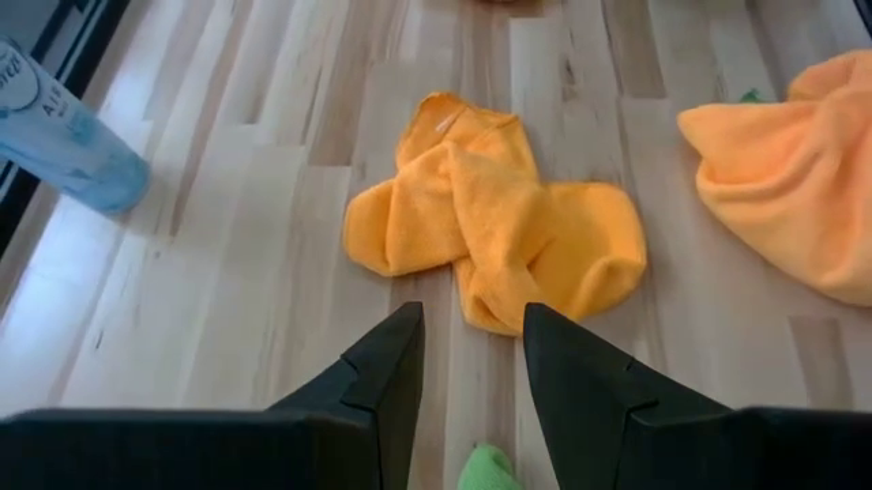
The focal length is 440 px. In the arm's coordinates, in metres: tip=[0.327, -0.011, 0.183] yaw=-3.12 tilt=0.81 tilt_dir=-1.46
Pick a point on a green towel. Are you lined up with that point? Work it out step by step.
Green towel: at (488, 460)
Where the gripper would land if lowered vertically: (484, 413)
Gap right in the image ≈ 0.002 m
Gap up in the image ≈ -0.028 m
Image right, in the arm's axes = (cos(yaw), sin(yaw)) = (cos(-3.12), sin(-3.12)) = (-1.000, -0.022)
Image up, in the arm's axes = (-sin(yaw), cos(yaw)) = (0.022, -1.000)
Move = gap right × image right + gap up × image up = 0.002 × (-1.000, -0.022) + (-0.028) × (0.022, -1.000) = (-0.003, 0.028) m
Target = tip + move = (0.327, -0.011) + (-0.003, 0.028) = (0.324, 0.017) m
Distance to move = √((-0.003)² + 0.028²) = 0.028 m
Lined up (within 0.02 m)? 0.028 ≥ 0.02, so no
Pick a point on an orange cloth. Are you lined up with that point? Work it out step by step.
Orange cloth: at (540, 242)
Where the gripper would land if lowered vertically: (484, 413)
Gap right in the image ≈ 0.043 m
Gap up in the image ≈ 0.106 m
Image right, in the arm's axes = (cos(yaw), sin(yaw)) = (cos(-3.12), sin(-3.12)) = (-1.000, -0.022)
Image up, in the arm's axes = (-sin(yaw), cos(yaw)) = (0.022, -1.000)
Move = gap right × image right + gap up × image up = 0.043 × (-1.000, -0.022) + 0.106 × (0.022, -1.000) = (-0.041, -0.107) m
Target = tip + move = (0.327, -0.011) + (-0.041, -0.107) = (0.286, -0.118) m
Distance to move = √((-0.041)² + (-0.107)²) = 0.115 m
Lined up (within 0.02 m)? 0.115 ≥ 0.02, so no
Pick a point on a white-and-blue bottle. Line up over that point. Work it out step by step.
White-and-blue bottle: at (59, 142)
Where the gripper would land if lowered vertically: (484, 413)
Gap right in the image ≈ -0.276 m
Gap up in the image ≈ 0.163 m
Image right, in the arm's axes = (cos(yaw), sin(yaw)) = (cos(-3.12), sin(-3.12)) = (-1.000, -0.022)
Image up, in the arm's axes = (-sin(yaw), cos(yaw)) = (0.022, -1.000)
Move = gap right × image right + gap up × image up = -0.276 × (-1.000, -0.022) + 0.163 × (0.022, -1.000) = (0.280, -0.157) m
Target = tip + move = (0.327, -0.011) + (0.280, -0.157) = (0.607, -0.168) m
Distance to move = √(0.280² + (-0.157)²) = 0.321 m
Lined up before moving (within 0.02 m)? 0.321 ≥ 0.02, so no
